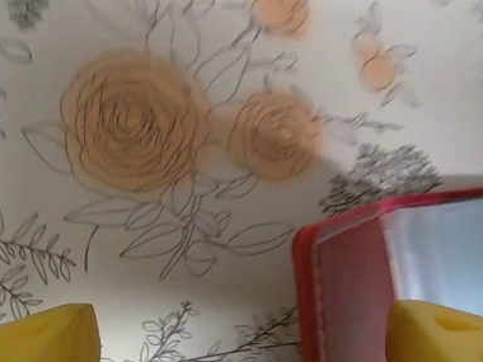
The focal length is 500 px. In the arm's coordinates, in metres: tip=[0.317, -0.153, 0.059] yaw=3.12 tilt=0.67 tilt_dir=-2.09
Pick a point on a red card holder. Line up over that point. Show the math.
Red card holder: pixel (342, 263)
Where the gripper would land: (186, 288)
Offset right in the image ≈ 0.042 m
Offset up in the image ≈ 0.005 m
Image right, in the arm's axes = (cos(yaw), sin(yaw)) = (cos(3.12), sin(3.12)) = (-1.000, 0.022)
Image up, in the arm's axes = (-sin(yaw), cos(yaw)) = (-0.022, -1.000)
Move = offset right * image right + offset up * image up = 0.042 * (-1.000, 0.022) + 0.005 * (-0.022, -1.000) = (-0.042, -0.004) m
New position = tip + move = (0.317, -0.153) + (-0.042, -0.004) = (0.275, -0.157) m
Distance to move = sqrt((-0.042)^2 + (-0.004)^2) = 0.042 m
Lined up already (within 0.02 m)? 0.042 >= 0.02, so no
